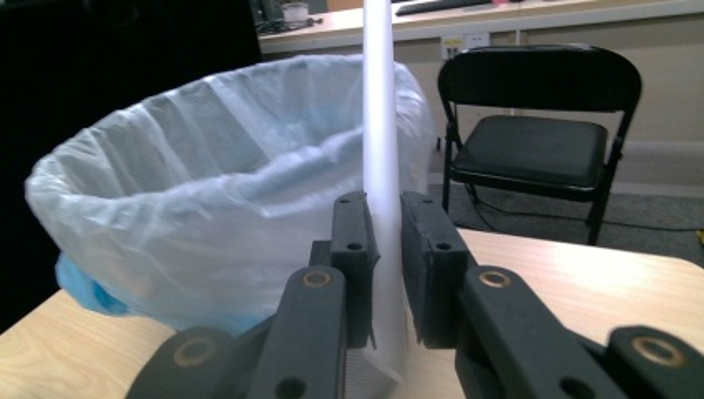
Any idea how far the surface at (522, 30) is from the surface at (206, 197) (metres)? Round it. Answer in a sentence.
The surface at (206, 197) lies at a distance from the surface at (522, 30) of about 1.44 meters.
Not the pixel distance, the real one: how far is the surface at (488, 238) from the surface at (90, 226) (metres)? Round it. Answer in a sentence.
The 3D distance between the surface at (488, 238) and the surface at (90, 226) comes to 0.44 meters.
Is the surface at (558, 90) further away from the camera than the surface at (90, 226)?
Yes.
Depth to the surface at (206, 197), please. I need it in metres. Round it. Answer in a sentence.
In this image, the depth of the surface at (206, 197) is roughly 0.14 meters.
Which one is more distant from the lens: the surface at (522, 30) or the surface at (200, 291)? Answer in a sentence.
Seen from the camera, of the surface at (522, 30) and the surface at (200, 291) the further one is the surface at (522, 30).
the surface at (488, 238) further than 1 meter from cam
No.
